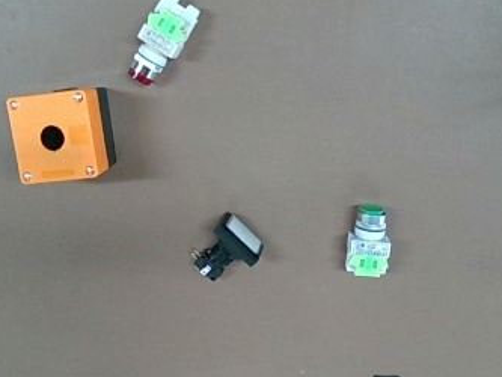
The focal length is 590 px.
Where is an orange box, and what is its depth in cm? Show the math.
Position in the image: (62, 136)
Edges: (14, 142), (110, 129)
Span in pixels = √((110 − 14)² + (142 − 129)²) = 97 px
Physical span ≈ 8.3 cm
Distance from the camera = focal length × physical span / span in pixels = 590 × 8.3 / 97 = 50.5 cm
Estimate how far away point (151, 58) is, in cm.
52.4
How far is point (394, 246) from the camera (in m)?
0.570
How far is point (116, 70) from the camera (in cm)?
55.4
